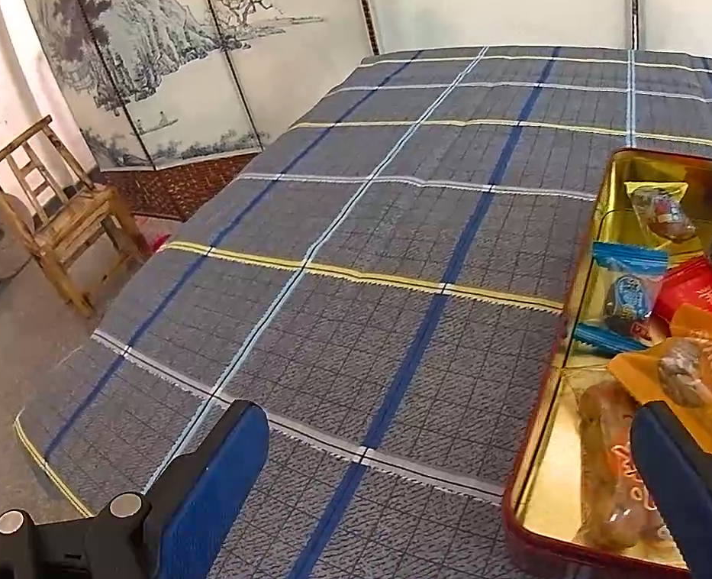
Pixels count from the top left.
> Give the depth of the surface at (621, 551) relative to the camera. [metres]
0.130 metres
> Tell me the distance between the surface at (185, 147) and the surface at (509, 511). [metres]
1.520 metres
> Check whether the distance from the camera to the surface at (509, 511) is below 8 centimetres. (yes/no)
No
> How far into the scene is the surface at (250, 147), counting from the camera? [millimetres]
1317 millimetres
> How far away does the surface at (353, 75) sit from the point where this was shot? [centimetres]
63.8 centimetres
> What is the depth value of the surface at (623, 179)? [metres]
0.241 metres
